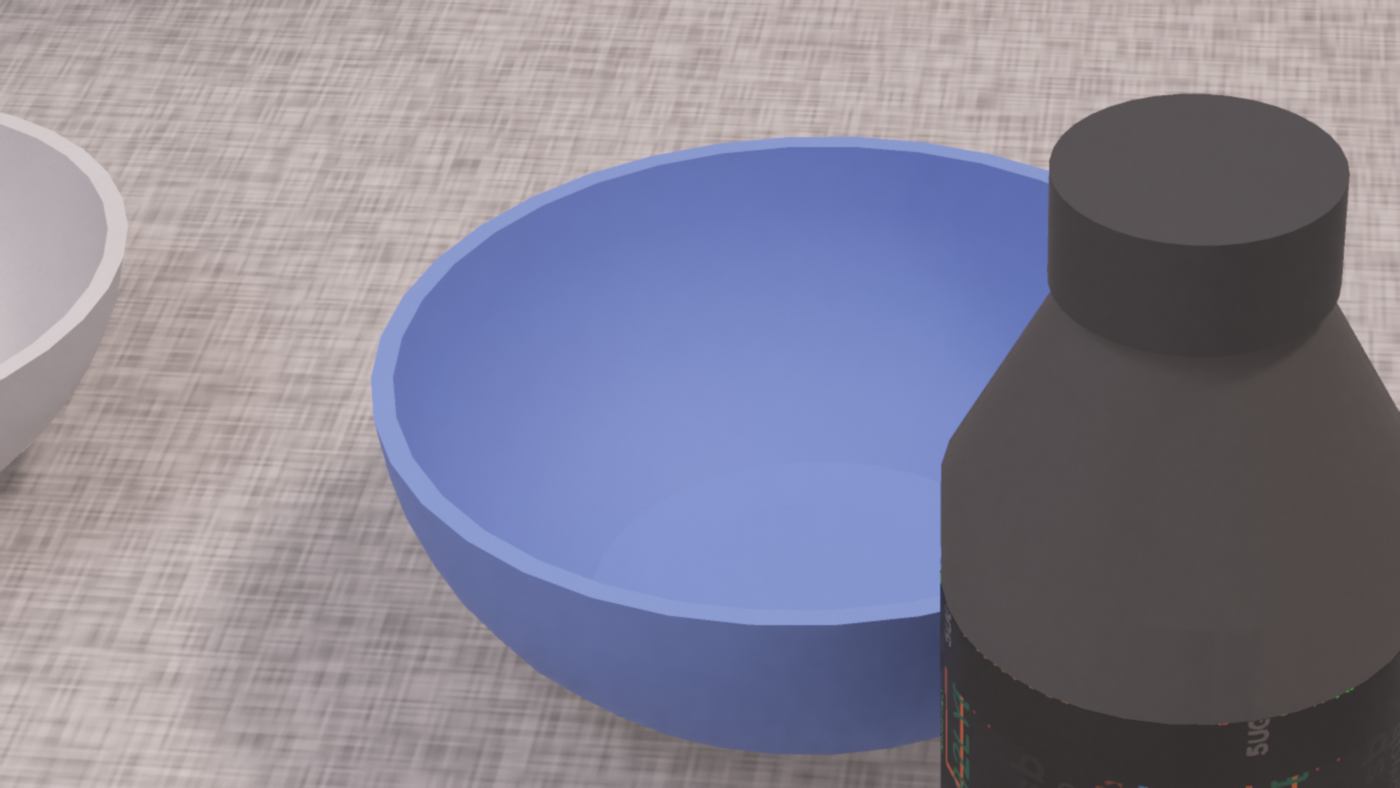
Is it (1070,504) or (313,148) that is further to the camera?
(313,148)

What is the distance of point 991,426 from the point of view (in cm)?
37.3

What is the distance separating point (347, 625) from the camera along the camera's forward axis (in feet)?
1.67

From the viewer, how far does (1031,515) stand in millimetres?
365

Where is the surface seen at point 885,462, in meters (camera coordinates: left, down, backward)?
(-0.027, 0.010, -0.527)

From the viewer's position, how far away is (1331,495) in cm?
36.1

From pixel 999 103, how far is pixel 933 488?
123mm

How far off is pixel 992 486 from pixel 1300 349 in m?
0.04

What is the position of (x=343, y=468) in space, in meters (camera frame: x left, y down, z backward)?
(0.054, 0.011, -0.540)

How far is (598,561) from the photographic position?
51.0cm

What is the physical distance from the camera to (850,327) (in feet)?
1.75

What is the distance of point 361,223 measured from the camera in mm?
599

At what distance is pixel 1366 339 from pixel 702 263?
108 millimetres

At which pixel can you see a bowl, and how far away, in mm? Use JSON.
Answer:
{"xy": [716, 426], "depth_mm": 529}

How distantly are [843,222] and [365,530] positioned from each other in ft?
0.28

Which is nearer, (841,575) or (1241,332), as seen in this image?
(1241,332)

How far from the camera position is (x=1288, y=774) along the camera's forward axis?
371mm

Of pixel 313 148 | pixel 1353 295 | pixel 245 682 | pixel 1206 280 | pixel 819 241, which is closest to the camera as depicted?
pixel 1206 280
